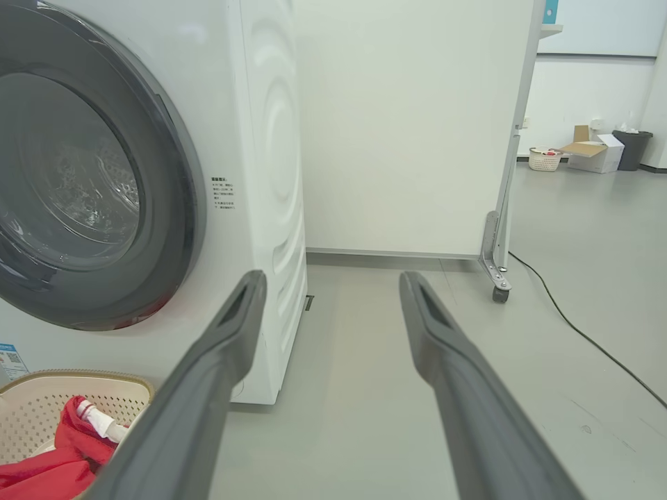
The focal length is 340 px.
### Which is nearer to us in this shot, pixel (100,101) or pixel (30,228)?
Pixel (100,101)

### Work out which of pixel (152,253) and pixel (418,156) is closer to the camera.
Pixel (152,253)

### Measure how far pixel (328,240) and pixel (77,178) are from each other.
31.7 in

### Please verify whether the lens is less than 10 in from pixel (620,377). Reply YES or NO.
NO

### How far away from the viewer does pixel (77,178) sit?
20.6 in

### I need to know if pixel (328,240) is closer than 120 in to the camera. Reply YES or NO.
YES

